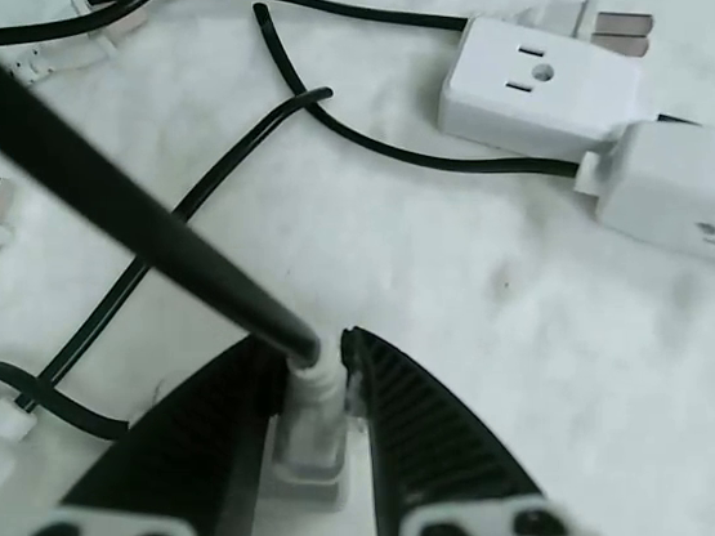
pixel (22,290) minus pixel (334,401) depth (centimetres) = 4
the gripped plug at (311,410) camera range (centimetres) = 12
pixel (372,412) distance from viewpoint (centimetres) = 11
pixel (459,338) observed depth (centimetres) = 15
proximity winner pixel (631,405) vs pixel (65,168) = pixel (65,168)
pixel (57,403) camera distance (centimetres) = 15
